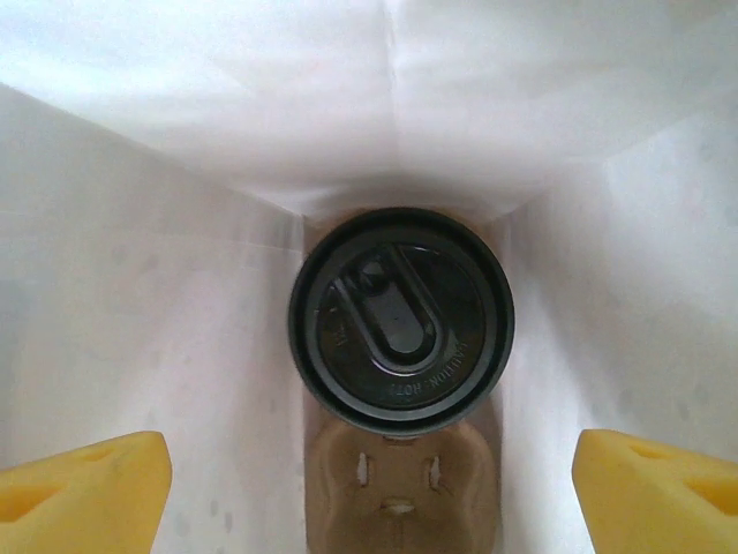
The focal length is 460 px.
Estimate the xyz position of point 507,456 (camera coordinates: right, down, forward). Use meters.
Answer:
(0.072, 0.091, 0.235)

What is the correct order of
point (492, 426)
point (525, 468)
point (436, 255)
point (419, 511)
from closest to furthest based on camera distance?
point (436, 255) → point (525, 468) → point (492, 426) → point (419, 511)

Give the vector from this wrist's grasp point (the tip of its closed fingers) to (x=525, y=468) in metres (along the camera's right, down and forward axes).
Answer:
(0.071, 0.051, 0.115)

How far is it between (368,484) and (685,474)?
243 mm

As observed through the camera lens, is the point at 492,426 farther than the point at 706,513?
Yes

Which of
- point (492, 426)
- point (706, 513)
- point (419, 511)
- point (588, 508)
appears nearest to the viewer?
point (706, 513)

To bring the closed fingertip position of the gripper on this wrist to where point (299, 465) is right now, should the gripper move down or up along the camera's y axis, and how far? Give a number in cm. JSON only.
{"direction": "down", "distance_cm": 6.1}

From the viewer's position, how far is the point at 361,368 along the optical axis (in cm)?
16.7

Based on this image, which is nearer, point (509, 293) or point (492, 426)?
point (509, 293)

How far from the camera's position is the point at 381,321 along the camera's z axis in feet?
0.541

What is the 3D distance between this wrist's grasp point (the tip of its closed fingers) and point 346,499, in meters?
0.190

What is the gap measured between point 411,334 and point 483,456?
12.1cm

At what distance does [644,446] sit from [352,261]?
0.107 m

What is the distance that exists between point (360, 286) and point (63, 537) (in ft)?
0.375

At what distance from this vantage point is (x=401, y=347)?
0.540ft

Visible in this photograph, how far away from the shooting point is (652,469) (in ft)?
0.237

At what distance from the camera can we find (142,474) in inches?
3.30

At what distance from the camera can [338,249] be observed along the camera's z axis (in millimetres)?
164

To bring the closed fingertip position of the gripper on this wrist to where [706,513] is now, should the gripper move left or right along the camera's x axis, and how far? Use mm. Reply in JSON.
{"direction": "right", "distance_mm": 45}

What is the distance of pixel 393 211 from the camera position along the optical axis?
0.542ft

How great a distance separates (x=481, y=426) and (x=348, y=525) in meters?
0.096

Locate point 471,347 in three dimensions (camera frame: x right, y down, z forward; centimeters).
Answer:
(3.7, 2.4, 16.6)

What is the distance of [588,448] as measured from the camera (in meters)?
0.088

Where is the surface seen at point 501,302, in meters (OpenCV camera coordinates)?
(0.049, 0.008, 0.169)

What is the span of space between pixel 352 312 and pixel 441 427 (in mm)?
55

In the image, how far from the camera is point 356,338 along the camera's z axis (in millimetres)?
166
